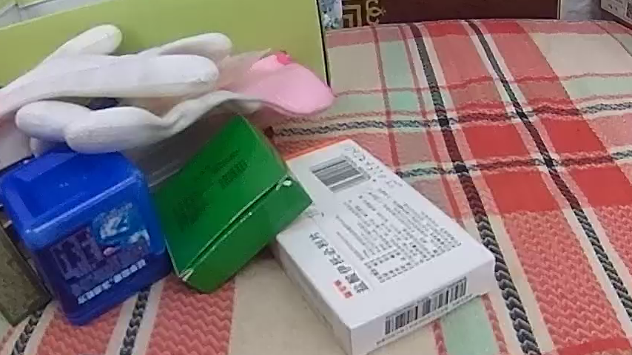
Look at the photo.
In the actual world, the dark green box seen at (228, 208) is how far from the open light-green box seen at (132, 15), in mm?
162 mm
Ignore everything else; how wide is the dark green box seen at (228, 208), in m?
0.061 m
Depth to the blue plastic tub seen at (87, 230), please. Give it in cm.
20.0 cm
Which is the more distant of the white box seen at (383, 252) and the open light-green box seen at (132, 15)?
the open light-green box
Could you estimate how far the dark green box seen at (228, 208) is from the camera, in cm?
21.6 cm
